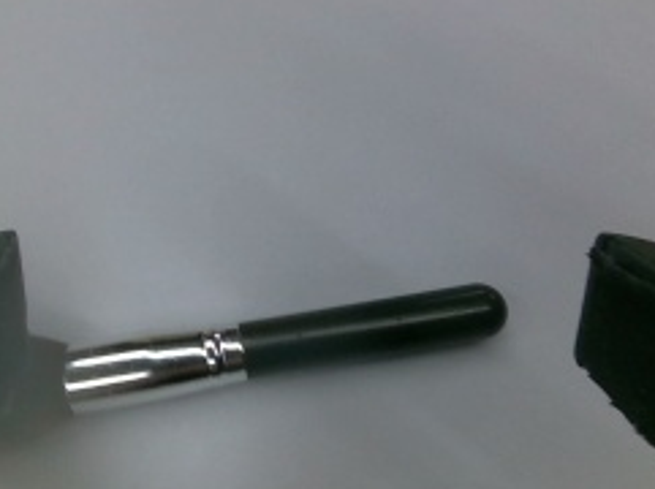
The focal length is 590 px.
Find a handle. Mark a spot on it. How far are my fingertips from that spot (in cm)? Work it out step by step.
Where the fingertips would meet: pixel (292, 248), depth: about 11.2 cm
Handle: pixel (392, 327), depth: about 17.1 cm
Ahead = object depth - fingertip depth = 17.1 - 11.2 = 5.9 cm
Right of the fingertips: about 3.4 cm
Down from the fingertips: about 2.6 cm
Distance = sqrt(ahead^2 + right^2 + down^2) = sqrt(5.9^2 + 3.4^2 + 2.6^2) = 7.3 cm
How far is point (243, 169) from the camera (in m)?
0.21
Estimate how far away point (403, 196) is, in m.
0.20
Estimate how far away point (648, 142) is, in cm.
20.6
